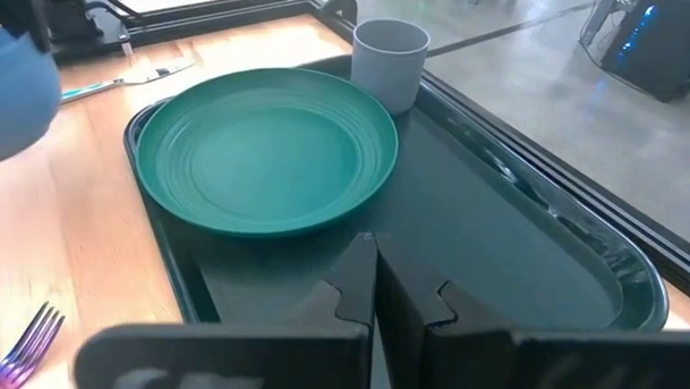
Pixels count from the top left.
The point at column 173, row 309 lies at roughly 27.1 cm from the camera.
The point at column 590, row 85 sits 244.5 cm from the camera.
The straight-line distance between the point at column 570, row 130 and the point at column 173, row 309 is 232.0 cm.
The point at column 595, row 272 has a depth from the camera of 31.4 cm.
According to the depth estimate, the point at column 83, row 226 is 31.6 cm from the camera.
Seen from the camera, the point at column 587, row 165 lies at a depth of 186.6 cm.
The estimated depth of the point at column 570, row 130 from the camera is 206.5 cm.
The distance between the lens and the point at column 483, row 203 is 36.3 cm.
